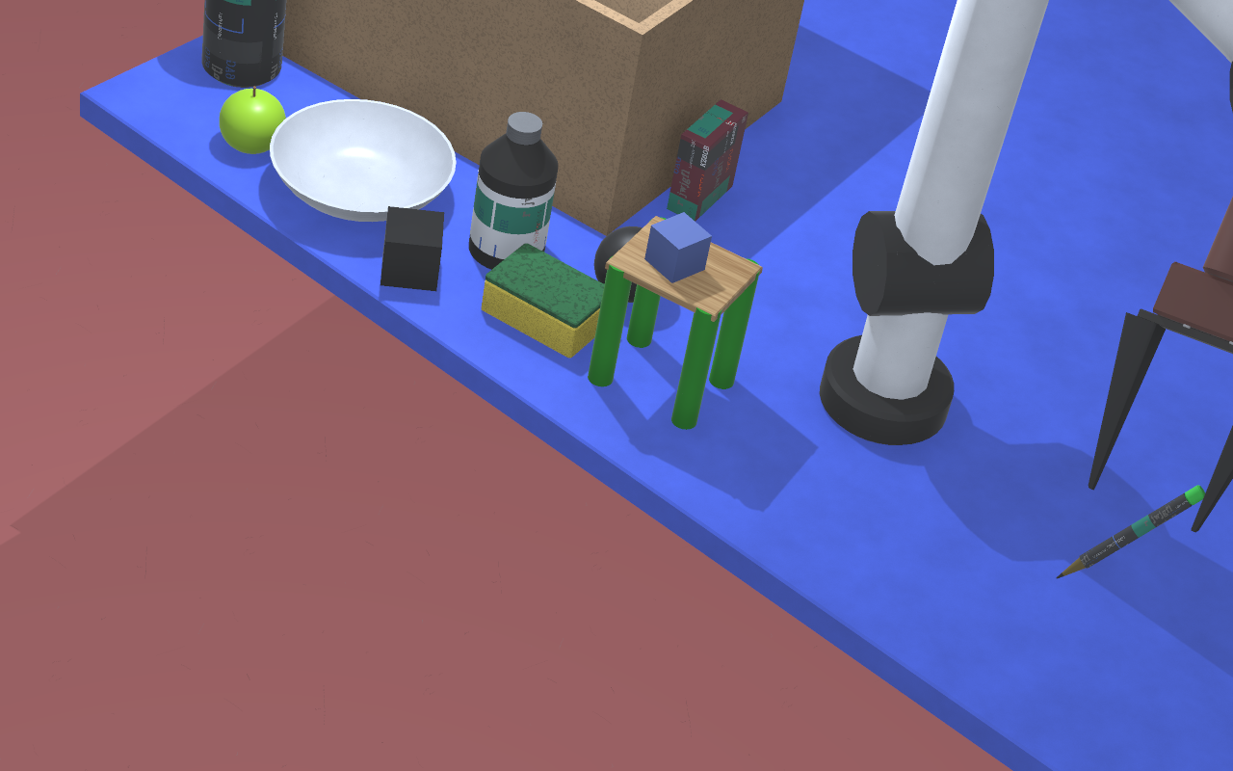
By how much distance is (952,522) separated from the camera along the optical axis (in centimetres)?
215.5

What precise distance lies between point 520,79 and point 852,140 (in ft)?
1.230

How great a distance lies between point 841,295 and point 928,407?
0.192 m

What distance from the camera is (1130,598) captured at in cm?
211.9

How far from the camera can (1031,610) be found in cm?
209.2

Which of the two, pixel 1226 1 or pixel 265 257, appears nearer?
pixel 1226 1

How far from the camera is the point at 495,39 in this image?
7.658ft

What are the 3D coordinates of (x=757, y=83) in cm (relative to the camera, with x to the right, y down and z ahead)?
(13.5, -28.8, 249.9)

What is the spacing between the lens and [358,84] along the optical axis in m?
2.467

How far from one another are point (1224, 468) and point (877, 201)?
31.15 inches

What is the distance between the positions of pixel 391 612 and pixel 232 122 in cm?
95.0

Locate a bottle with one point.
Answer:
(512, 192)

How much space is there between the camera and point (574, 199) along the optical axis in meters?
2.374

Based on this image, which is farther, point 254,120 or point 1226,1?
point 254,120

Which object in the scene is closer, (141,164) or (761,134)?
(761,134)

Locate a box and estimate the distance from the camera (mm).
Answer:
(707,160), 2361 mm

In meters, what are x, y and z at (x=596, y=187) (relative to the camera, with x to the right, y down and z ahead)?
(-0.018, -0.178, 2.351)

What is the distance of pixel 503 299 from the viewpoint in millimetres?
2246

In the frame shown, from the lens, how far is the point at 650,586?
3.248 m
